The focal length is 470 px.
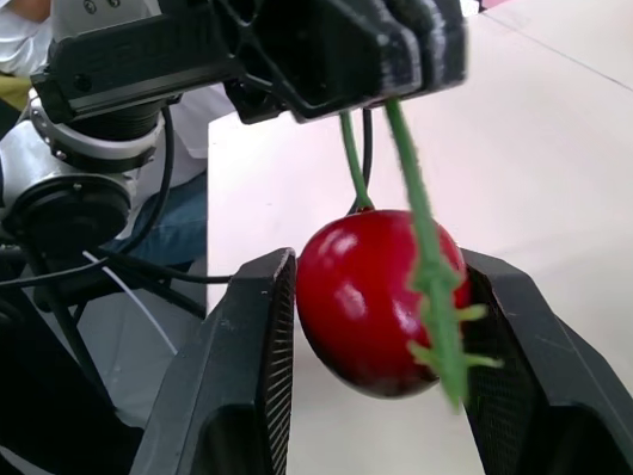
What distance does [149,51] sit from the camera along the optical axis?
0.470 feet

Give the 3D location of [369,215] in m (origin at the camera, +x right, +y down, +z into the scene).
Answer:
(0.010, -0.004, 0.085)

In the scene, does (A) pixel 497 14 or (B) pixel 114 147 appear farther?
(A) pixel 497 14

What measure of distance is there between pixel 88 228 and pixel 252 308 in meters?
0.237

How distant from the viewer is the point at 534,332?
2.54 inches

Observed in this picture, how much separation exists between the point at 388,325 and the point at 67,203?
9.33 inches

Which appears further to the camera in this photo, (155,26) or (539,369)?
(155,26)

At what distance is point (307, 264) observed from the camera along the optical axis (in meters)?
0.083

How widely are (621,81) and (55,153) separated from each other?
444 millimetres

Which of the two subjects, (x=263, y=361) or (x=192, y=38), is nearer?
(x=263, y=361)

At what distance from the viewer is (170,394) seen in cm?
6.1

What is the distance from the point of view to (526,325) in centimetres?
6.6

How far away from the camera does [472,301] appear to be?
0.078 m

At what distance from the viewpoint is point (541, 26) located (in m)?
0.515

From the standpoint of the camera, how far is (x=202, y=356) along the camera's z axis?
65 mm

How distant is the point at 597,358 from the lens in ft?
0.205

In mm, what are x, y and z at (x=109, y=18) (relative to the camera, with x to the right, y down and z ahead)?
(-78, -82, 173)

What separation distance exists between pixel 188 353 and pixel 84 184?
0.736 ft

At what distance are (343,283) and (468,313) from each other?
2.0 centimetres

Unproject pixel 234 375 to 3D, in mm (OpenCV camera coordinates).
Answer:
(-11, 18, 61)

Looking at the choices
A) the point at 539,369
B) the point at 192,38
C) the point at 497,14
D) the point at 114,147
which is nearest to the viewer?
the point at 539,369

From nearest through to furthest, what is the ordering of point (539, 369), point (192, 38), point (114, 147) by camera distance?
point (539, 369)
point (192, 38)
point (114, 147)

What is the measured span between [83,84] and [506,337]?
150mm
